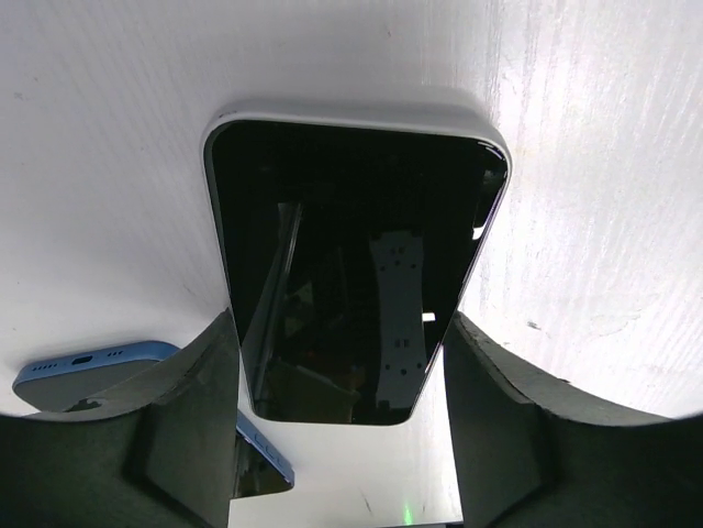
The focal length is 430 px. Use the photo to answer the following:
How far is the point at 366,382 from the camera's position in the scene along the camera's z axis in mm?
157

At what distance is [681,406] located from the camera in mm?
213

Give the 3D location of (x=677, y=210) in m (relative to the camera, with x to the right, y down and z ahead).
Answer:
(0.091, -0.017, 0.120)

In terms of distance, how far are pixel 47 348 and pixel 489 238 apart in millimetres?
159

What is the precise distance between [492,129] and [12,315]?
15.9 cm

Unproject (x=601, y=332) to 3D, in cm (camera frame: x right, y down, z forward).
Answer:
(9.4, 2.3, 16.2)

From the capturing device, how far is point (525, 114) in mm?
97

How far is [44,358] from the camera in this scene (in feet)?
0.525

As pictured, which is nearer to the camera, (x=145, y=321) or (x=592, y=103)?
(x=592, y=103)

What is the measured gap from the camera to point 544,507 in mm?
70

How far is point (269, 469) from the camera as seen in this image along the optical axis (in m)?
0.227

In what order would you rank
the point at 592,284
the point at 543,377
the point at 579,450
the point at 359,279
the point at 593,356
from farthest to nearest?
the point at 593,356 > the point at 592,284 > the point at 359,279 > the point at 543,377 > the point at 579,450

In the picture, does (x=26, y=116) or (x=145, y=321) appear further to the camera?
(x=145, y=321)

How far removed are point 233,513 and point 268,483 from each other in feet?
0.364

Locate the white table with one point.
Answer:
(593, 165)

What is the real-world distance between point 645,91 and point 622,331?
0.327ft

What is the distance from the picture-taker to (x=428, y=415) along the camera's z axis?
208 millimetres

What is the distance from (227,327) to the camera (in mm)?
127
